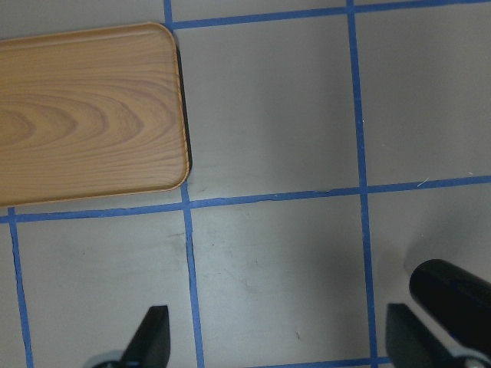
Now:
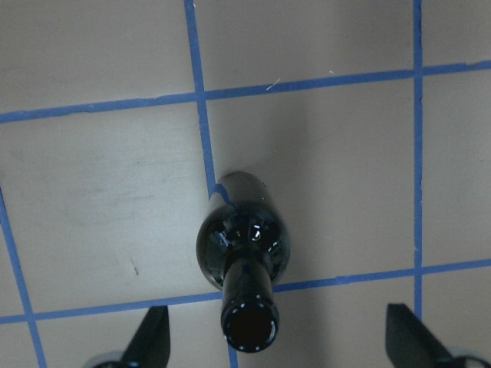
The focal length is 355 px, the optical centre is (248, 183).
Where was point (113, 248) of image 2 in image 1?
[281, 314]
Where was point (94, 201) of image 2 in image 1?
[269, 273]
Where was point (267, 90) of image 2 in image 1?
[418, 187]
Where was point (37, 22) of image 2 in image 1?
[242, 132]
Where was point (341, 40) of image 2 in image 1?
[479, 149]
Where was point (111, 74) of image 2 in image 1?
[294, 172]
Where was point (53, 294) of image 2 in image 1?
[224, 353]
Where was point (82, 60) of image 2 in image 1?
[272, 161]
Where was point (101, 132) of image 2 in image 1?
[281, 216]
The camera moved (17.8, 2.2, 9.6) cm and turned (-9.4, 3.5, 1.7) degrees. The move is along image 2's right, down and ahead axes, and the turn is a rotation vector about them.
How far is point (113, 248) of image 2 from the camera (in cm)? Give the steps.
Match in image 1: (281, 314)
Lens distortion: small
Without the rotation = (281, 314) rotated by (9.4, -3.5, -1.7) degrees = (261, 250)
Parallax in x = 261 − 113 = 148 px
Pixels from centre = 261 − 248 = 13 px
Depth = (focal length × move right − pixels from centre × move ahead) / parallax = (355 × 17.8 − 13 × 9.6) / 148 = (6319 − 124.8) / 148 = 6194.2 / 148 = 41.9 cm
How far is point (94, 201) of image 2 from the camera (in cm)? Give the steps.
Match in image 1: (269, 273)
Lens distortion: small
Without the rotation = (269, 273) rotated by (9.4, -3.5, -1.7) degrees = (249, 213)
Parallax in x = 249 − 94 = 155 px
Pixels from centre = 249 − 248 = 1 px
Depth = (focal length × move right − pixels from centre × move ahead) / parallax = (355 × 17.8 − 1 × 9.6) / 155 = (6319 − 9.6) / 155 = 6309.4 / 155 = 40.7 cm
